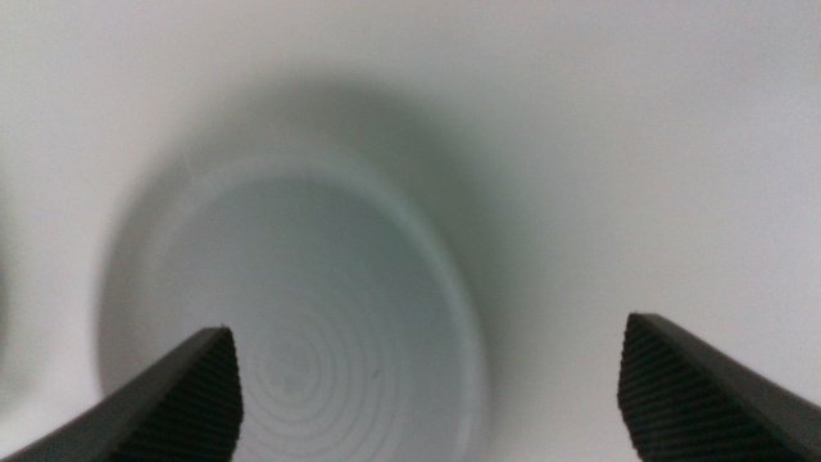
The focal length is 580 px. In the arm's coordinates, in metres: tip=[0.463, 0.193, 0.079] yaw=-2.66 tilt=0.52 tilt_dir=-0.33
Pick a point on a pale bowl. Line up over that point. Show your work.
Pale bowl: pixel (308, 335)
Going straight down, the gripper lands at: (522, 329)
Offset right in the image ≈ -0.086 m
Offset up in the image ≈ -0.007 m
Image right, in the arm's axes = (cos(yaw), sin(yaw)) = (cos(-2.66), sin(-2.66)) = (-0.886, -0.463)
Image up, in the arm's axes = (-sin(yaw), cos(yaw)) = (0.463, -0.886)
Move = offset right × image right + offset up × image up = -0.086 × (-0.886, -0.463) + (-0.007) × (0.463, -0.886) = (0.073, 0.046) m
Target = tip + move = (0.463, 0.193) + (0.073, 0.046) = (0.536, 0.239) m
Distance to move = √(0.073² + 0.046²) = 0.086 m
Lined up before the move (within 0.02 m)? 0.086 ≥ 0.02, so no
